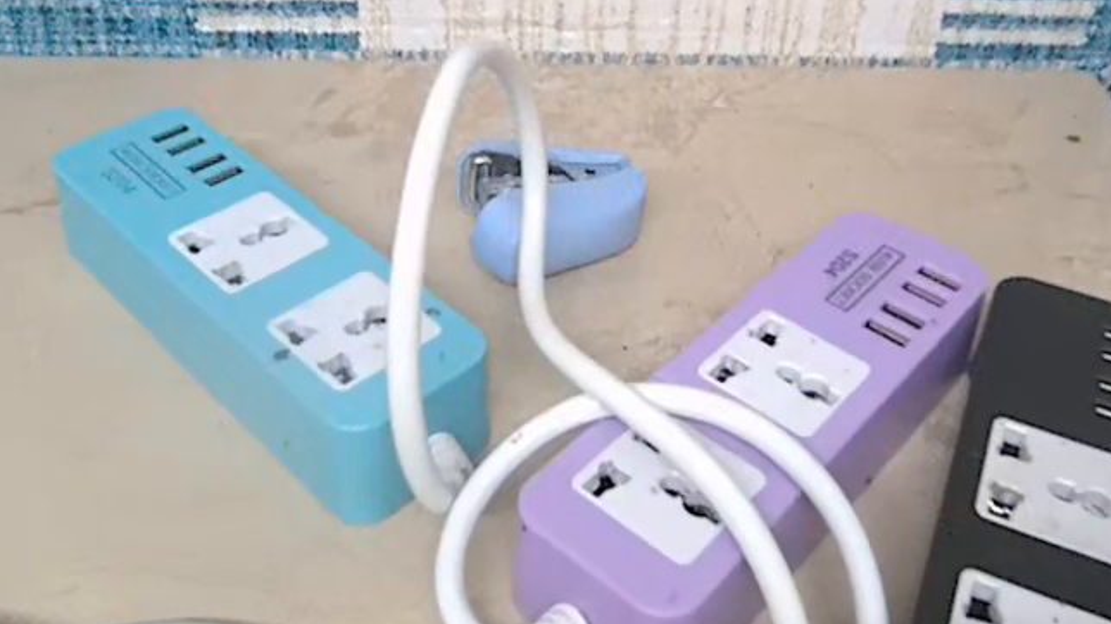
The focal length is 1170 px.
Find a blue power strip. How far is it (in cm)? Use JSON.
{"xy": [219, 254], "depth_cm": 33.1}
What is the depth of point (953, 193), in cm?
42.5
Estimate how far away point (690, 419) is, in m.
0.287
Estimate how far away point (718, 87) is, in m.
0.473
